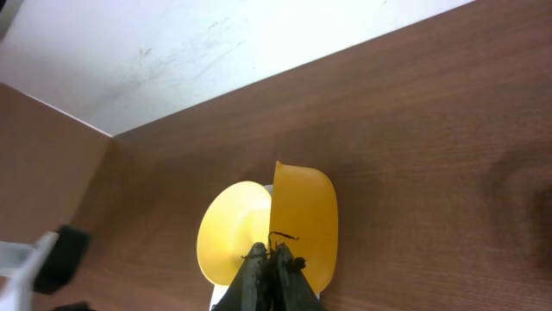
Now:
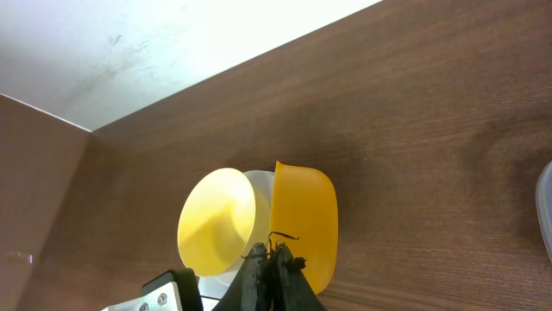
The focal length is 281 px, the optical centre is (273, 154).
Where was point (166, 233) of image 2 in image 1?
[182, 241]
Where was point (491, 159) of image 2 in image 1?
[510, 188]
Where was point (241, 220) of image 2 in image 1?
[259, 233]
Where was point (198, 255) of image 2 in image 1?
[216, 264]
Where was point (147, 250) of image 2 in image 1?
[162, 257]
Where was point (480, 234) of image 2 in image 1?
[499, 262]
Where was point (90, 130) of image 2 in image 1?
[111, 135]
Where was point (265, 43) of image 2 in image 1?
[287, 62]
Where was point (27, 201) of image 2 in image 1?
[48, 201]
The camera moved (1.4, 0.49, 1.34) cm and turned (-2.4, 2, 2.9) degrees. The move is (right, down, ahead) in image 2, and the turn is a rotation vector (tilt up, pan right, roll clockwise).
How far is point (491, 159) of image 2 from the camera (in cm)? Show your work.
Same point in image 1: (510, 188)
Lens distortion: small
With the camera's turn undone = (510, 188) rotated by (2.4, -2, -2.9) degrees = (494, 164)
Shift in y = 164 - 159 = 5 px, too small to triangulate
Depth: about 25.2 cm
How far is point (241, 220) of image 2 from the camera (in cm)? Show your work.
Same point in image 1: (259, 233)
Lens distortion: small
With the camera's turn undone = (259, 233) rotated by (2.4, -2, -2.9) degrees = (253, 221)
Shift in x = 253 - 241 = 12 px
Pixels from centre = 253 - 273 = -20 px
Depth = (focal length * move right - pixels from centre * move ahead) / shift = (281 * 1.4 - (-20) * 1.34) / 12 = (393.4 - (-26.8)) / 12 = 420.2 / 12 = 35.0 cm
